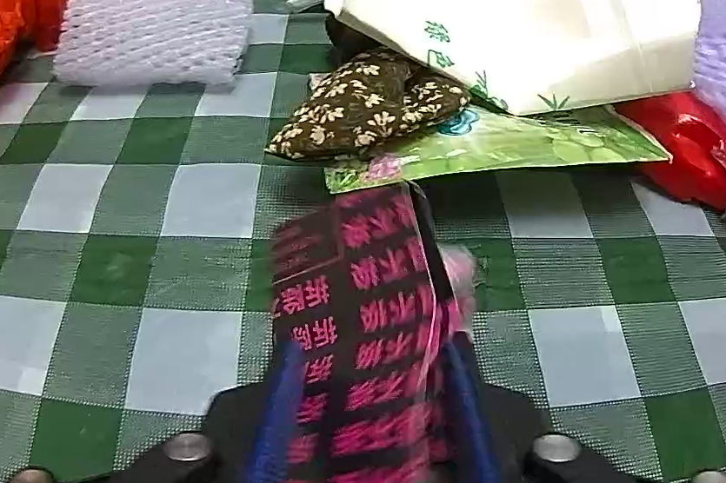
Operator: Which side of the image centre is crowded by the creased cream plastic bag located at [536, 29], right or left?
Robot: Right.
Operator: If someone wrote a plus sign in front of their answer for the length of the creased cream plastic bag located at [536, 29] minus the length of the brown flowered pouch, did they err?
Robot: No.
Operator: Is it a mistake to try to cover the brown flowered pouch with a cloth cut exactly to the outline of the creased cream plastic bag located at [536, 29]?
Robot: No.
